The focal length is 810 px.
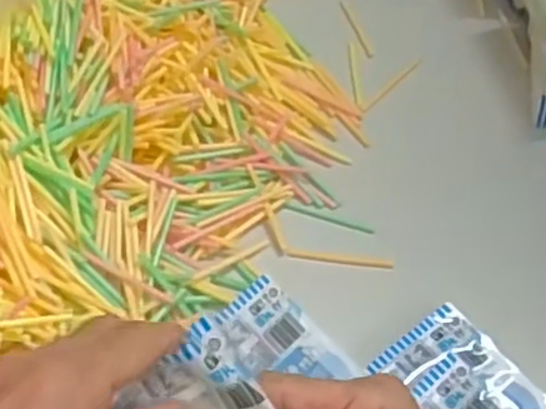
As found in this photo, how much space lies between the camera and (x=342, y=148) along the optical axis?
0.541 m

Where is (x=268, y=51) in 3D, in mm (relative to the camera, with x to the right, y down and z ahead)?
(-3, -106, 587)

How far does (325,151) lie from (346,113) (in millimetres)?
39

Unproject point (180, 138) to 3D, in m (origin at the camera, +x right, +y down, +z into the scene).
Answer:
(-0.058, -0.041, 0.525)

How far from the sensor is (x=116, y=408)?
0.294 metres

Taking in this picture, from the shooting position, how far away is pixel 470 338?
0.438m

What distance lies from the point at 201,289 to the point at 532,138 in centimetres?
24.3

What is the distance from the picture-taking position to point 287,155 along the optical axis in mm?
536

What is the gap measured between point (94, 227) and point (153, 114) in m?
0.086

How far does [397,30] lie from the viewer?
1.993 feet

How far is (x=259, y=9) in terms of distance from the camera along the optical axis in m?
0.619

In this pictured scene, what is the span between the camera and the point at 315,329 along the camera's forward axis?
447 mm

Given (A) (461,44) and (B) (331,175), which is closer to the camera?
(B) (331,175)

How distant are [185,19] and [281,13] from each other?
0.265 feet

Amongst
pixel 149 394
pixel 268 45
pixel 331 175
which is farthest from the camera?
pixel 268 45

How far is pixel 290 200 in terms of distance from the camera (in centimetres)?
51.7

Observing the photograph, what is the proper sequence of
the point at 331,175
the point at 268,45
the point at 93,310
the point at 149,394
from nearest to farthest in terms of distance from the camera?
the point at 149,394
the point at 93,310
the point at 331,175
the point at 268,45

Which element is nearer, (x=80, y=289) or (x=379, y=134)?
(x=80, y=289)

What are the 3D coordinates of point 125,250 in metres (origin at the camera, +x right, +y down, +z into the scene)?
(-0.085, 0.028, 0.475)

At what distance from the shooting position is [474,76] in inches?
22.62

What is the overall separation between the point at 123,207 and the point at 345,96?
178 mm

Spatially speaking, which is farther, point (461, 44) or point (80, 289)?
point (461, 44)

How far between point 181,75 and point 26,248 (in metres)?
0.155
